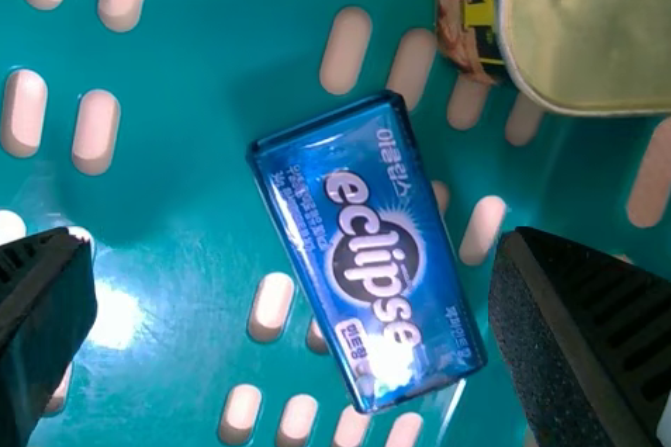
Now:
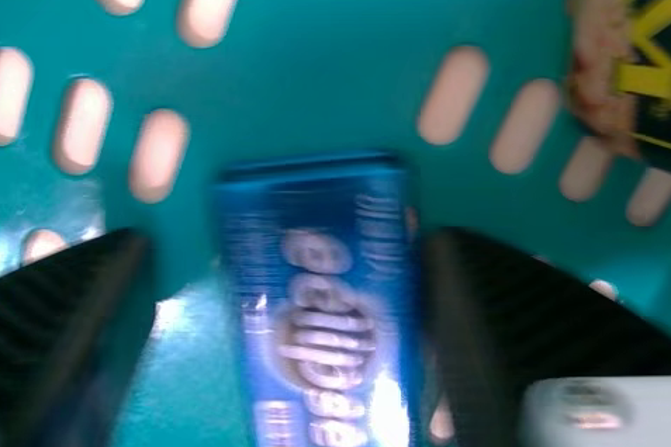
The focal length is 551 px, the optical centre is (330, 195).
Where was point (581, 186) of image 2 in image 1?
[466, 117]
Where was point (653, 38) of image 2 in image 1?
out of view
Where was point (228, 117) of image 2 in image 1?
[154, 90]
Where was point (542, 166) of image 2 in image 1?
[429, 103]
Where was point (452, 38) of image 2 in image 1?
[337, 2]
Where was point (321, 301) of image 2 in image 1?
moved
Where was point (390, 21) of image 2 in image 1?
out of view
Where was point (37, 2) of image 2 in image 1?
out of view
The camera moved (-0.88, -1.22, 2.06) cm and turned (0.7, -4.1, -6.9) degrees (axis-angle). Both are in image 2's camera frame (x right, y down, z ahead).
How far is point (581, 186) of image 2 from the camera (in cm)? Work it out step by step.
Match in image 1: (466, 117)
Lens distortion: small
Corrected for the turn = (466, 117) rotated by (-0.7, 4.1, 6.9) degrees = (517, 142)
Shift in x = 517 − 581 = -64 px
Pixels from centre = 517 − 330 = 187 px
Depth = (focal length × move right − pixels from centre × move ahead) ÷ shift = (551 × (-0.88) − 187 × 2.06) ÷ (-64) = (-484.88 − 385.22) ÷ (-64) = -870.1 ÷ (-64) = 13.6 cm
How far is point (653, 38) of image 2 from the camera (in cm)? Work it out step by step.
Match in image 1: out of view, so can't triangulate
Estimated depth ≈ 8.3 cm
